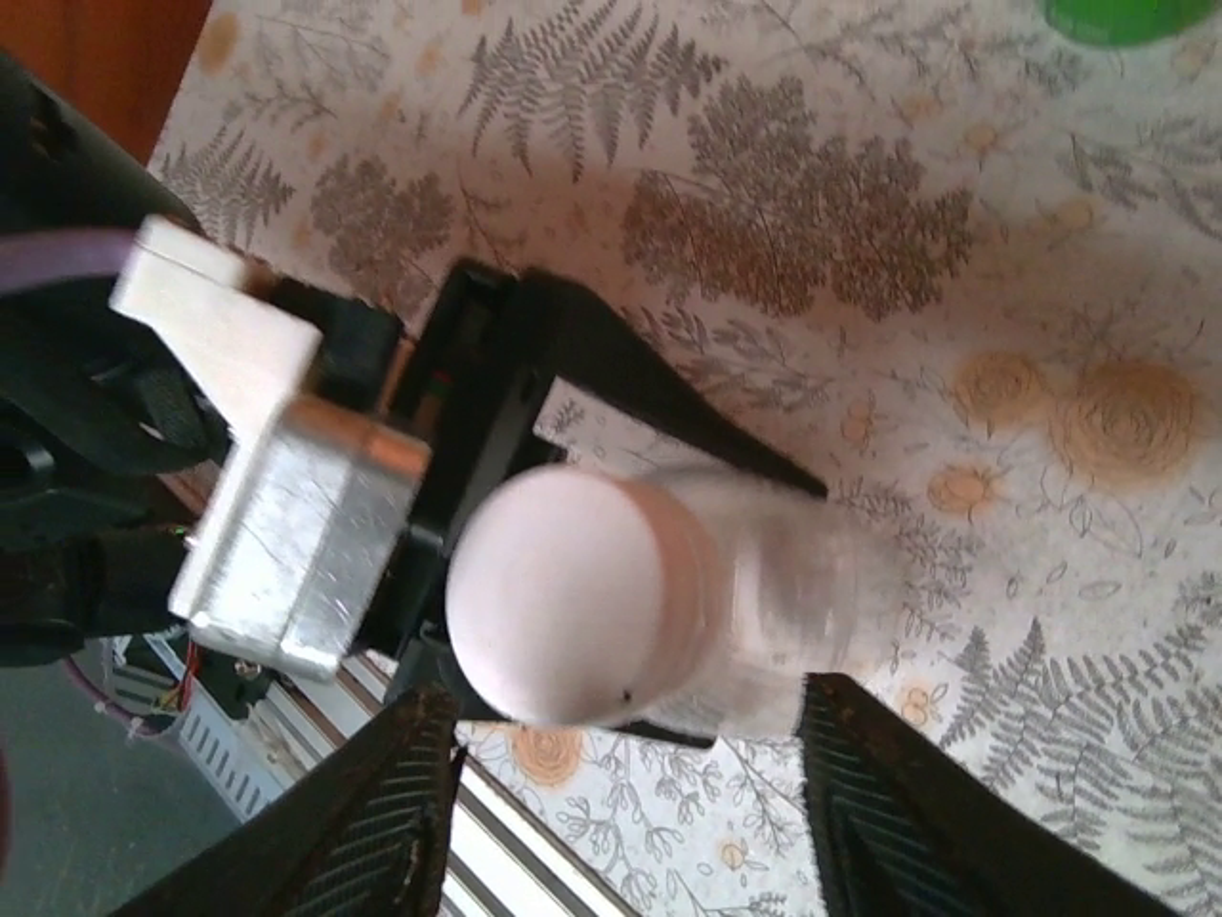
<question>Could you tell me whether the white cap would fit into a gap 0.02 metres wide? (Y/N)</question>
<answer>N</answer>
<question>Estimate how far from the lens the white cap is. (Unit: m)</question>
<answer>0.107</answer>
